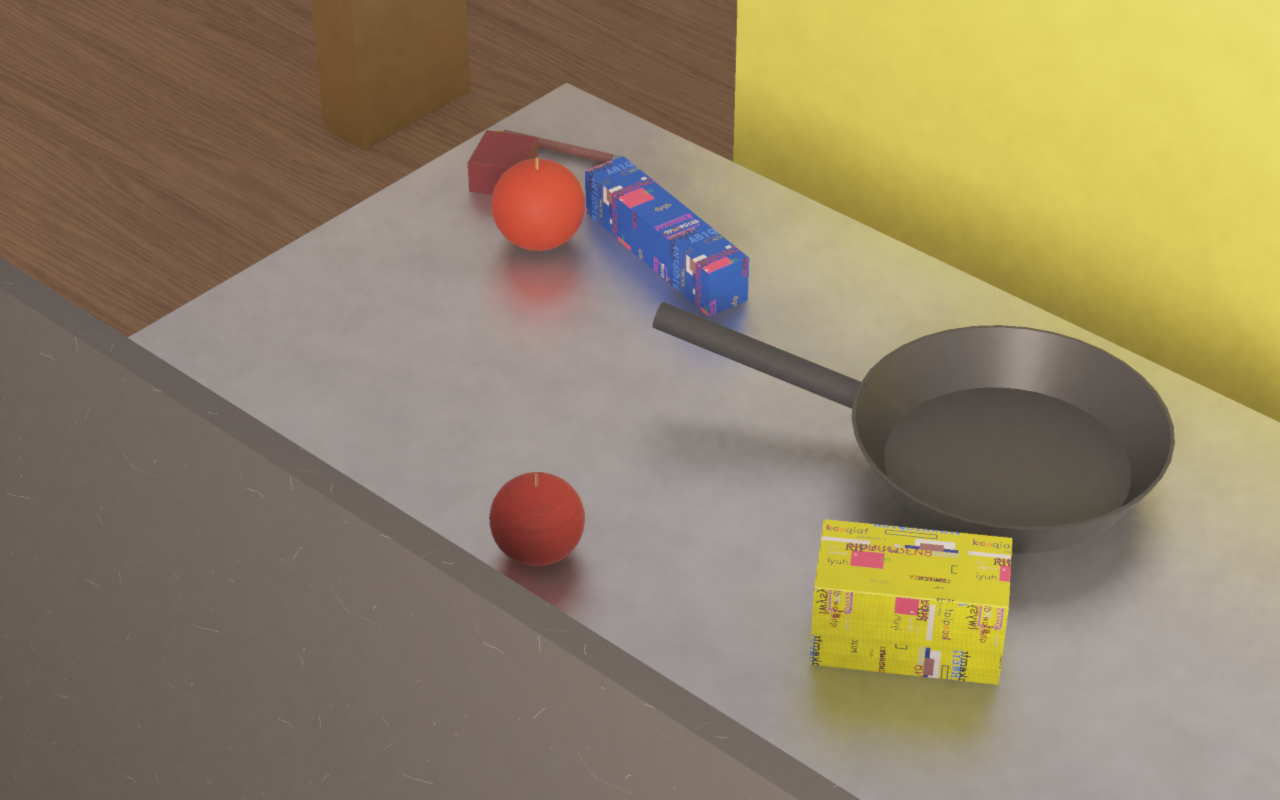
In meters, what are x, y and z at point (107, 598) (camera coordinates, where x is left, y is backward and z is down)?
(0.355, -1.619, 0.132)

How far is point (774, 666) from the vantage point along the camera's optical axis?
168.1 cm

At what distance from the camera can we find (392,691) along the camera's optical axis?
1408 millimetres

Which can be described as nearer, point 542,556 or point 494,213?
point 542,556

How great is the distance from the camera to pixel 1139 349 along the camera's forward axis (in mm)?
2314

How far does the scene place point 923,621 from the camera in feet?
5.38

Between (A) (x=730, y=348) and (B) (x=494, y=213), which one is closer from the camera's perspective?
(A) (x=730, y=348)

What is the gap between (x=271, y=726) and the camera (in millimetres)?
1542

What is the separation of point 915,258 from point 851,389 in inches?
9.70

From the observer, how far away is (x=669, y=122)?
3.44 meters

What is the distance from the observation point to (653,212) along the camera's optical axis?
2.03 m

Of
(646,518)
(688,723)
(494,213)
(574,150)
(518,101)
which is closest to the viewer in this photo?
(688,723)

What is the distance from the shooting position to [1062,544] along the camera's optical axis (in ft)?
5.78

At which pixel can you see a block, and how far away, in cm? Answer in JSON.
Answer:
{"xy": [497, 158], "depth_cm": 211.8}

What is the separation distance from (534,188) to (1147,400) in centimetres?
53.3

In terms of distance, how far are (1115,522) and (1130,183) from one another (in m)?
0.53

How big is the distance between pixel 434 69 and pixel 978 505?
1.79 m

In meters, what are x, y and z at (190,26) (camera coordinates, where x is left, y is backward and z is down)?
(0.676, -3.653, -0.561)
